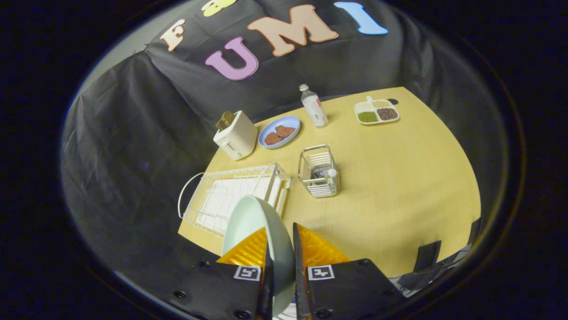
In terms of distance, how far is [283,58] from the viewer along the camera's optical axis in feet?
2.041

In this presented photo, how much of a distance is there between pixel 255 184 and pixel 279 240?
1.391ft

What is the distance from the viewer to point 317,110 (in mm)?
501

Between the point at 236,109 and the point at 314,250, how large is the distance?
1.052 m

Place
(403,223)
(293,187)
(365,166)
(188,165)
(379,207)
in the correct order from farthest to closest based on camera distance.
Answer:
(188,165) → (293,187) → (365,166) → (379,207) → (403,223)

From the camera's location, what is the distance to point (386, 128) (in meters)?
0.401

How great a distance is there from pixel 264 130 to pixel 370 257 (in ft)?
2.297

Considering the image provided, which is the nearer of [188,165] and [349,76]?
[349,76]

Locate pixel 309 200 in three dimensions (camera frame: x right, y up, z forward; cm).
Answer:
(6.5, -11.9, 37.6)

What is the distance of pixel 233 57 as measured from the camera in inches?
24.68

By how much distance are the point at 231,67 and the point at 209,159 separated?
748 mm

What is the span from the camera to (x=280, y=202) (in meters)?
0.409

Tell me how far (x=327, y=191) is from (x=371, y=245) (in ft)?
0.589

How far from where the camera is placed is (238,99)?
88.5 centimetres

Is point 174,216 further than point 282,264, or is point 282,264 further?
point 174,216

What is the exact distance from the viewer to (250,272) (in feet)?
0.190

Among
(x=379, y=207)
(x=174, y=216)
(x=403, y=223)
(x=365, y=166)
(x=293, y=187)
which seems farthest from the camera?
(x=174, y=216)

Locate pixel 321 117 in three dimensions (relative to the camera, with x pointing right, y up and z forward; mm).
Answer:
(133, 176, 520)

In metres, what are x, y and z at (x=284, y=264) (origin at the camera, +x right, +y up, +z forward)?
(0.000, -0.080, 0.079)

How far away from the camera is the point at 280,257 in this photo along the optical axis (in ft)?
0.272

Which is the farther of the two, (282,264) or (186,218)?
(186,218)

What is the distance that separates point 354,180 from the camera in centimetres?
35.1

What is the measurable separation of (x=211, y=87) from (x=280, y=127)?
60.9 cm
